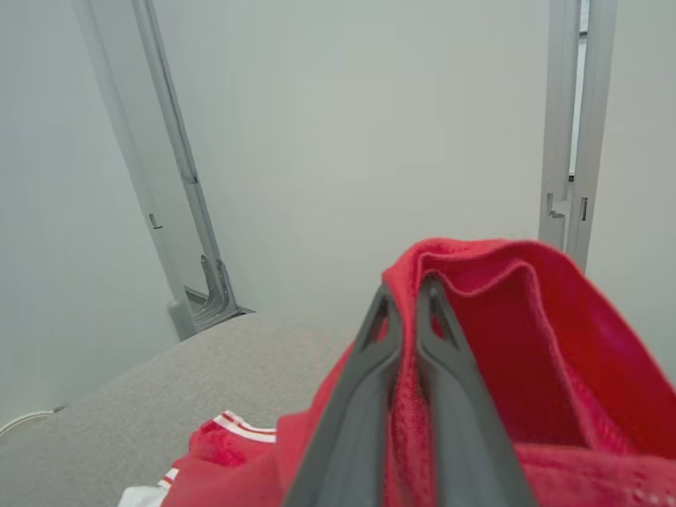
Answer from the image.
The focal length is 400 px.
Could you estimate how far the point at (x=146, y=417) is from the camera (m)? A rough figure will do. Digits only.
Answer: 0.45
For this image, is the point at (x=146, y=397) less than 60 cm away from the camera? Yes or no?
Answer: yes
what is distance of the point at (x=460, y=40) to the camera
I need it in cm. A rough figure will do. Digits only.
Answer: 57
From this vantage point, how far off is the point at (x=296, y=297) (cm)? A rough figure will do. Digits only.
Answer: 109
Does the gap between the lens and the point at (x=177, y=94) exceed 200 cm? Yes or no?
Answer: no
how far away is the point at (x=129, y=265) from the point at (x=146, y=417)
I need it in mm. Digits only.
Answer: 556
